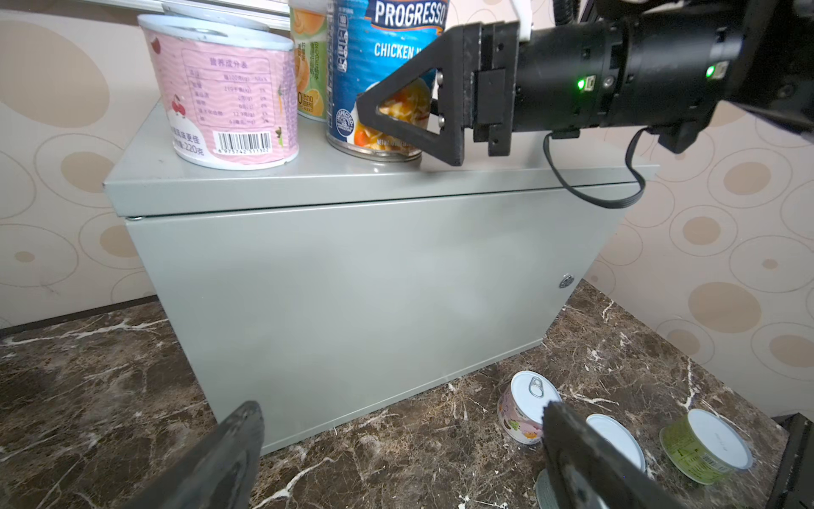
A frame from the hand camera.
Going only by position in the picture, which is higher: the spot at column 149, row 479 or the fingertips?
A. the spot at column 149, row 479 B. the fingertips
B
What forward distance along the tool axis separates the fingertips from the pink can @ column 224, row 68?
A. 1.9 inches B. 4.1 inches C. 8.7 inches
B
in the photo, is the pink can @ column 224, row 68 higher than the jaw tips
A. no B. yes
B
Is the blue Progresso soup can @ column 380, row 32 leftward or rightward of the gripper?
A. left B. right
A
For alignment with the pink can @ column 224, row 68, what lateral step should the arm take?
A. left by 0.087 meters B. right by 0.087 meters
A
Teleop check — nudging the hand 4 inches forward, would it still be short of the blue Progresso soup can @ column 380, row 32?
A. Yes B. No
A
